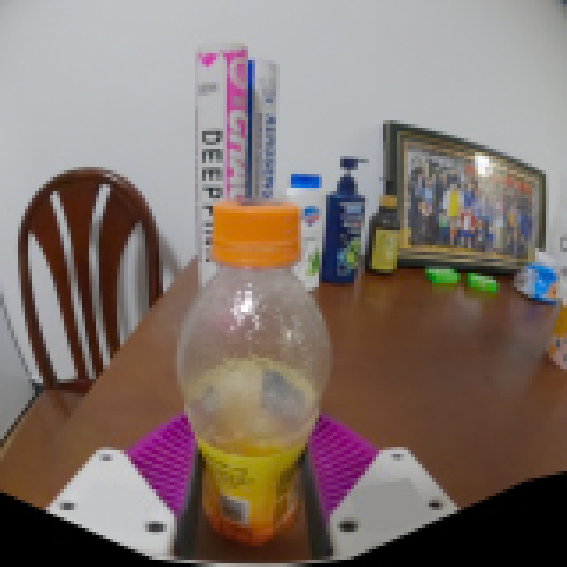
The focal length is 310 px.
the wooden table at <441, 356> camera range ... 38.7 centimeters
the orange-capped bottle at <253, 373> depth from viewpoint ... 9.5 centimeters
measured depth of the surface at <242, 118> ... 34.9 centimeters
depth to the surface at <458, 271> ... 72.6 centimeters
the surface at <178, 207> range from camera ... 73.2 centimeters
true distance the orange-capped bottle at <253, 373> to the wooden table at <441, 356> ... 38.0 centimeters
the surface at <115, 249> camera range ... 64.6 centimeters
